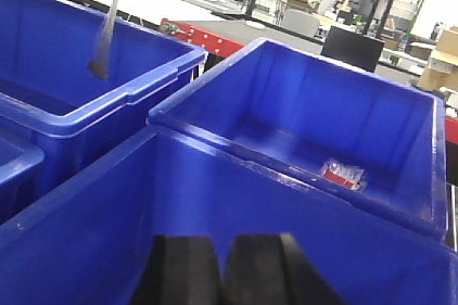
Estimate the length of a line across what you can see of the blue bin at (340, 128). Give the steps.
Real size ~ 34.8 cm
Edge pixels: (206, 74), (445, 172)
Size in pixels = sqrt((445 - 206)**2 + (172 - 74)**2) = 258 px
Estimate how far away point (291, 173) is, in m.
0.57
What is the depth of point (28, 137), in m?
0.49
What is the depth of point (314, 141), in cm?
110.0
